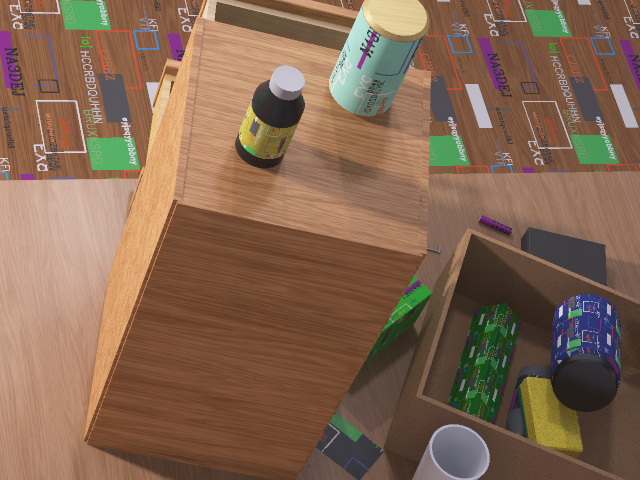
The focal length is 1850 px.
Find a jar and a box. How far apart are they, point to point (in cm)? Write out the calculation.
Jar: at (586, 353), depth ≈ 212.1 cm
Box: at (485, 362), depth ≈ 220.0 cm
Offset across the image ≈ 11.0 cm
Depth offset = 220.0 − 212.1 = 7.9 cm
Straight-line distance = √(offset across the image² + depth offset²) = √(11.0² + 7.9²) = 13.5 cm
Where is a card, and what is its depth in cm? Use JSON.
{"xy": [348, 447], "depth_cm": 214.5}
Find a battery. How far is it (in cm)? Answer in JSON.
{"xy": [495, 225], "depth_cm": 239.2}
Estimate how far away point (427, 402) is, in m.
2.068
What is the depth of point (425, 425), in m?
2.102
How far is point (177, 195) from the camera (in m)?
1.697
